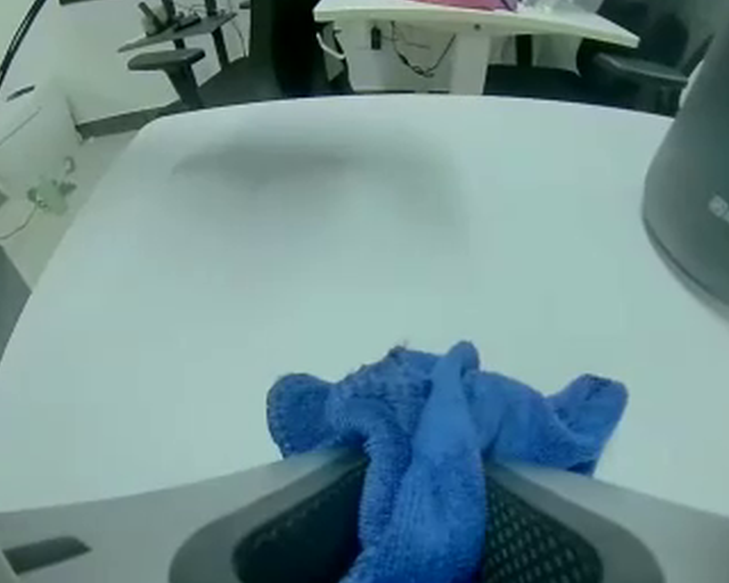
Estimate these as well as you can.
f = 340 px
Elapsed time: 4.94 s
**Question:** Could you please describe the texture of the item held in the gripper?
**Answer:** It has a soft, fuzzy texture, much like terry towelling.

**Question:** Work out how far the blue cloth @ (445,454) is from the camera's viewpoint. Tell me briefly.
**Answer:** The blue cloth @ (445,454) lies at roughly 3.4 inches from the camera.

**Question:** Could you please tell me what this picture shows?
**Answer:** A gripper holds a crumpled blue cloth over a white table, with a dark grey object to the right and office chairs and another desk in the background.

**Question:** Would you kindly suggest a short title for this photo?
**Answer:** Gripper Holding a Blue Cloth

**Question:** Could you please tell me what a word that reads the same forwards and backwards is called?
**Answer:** Such a word is called a palindrome.

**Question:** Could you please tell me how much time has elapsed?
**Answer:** The elapsed time is 4.94 seconds.

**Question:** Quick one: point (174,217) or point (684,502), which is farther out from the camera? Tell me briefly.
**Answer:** As for point (684,502) and point (174,217), the farther away is point (174,217).

